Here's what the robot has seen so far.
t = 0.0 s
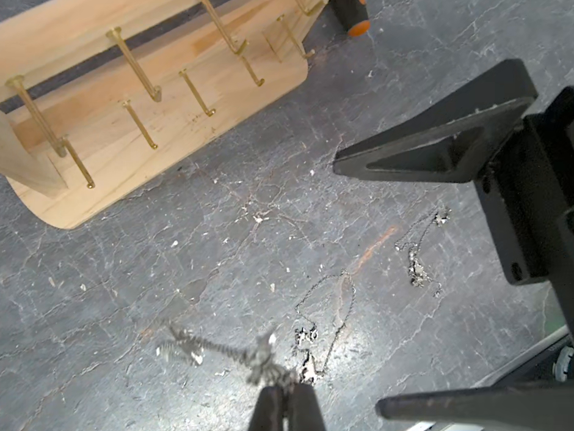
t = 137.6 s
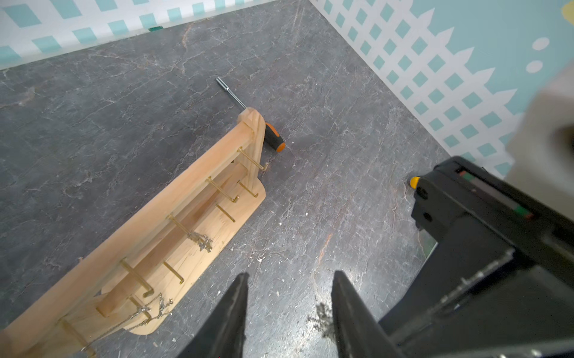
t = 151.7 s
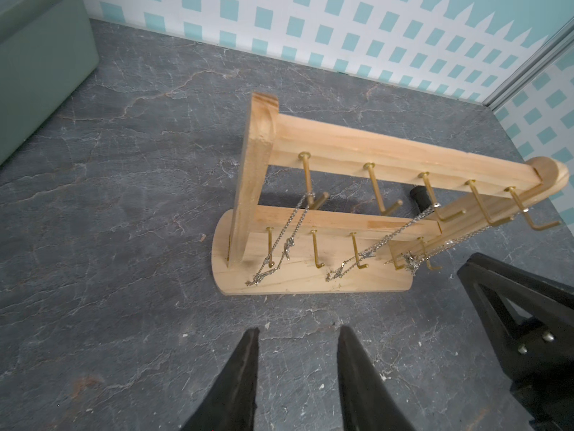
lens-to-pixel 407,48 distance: 50.9 cm.
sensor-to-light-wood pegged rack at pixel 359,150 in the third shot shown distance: 13.4 cm.
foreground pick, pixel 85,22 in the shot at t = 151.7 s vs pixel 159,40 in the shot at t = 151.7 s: Pixel 85,22 in the shot at t = 151.7 s.
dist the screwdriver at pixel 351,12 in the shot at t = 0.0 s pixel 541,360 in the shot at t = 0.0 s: 38.5 cm.
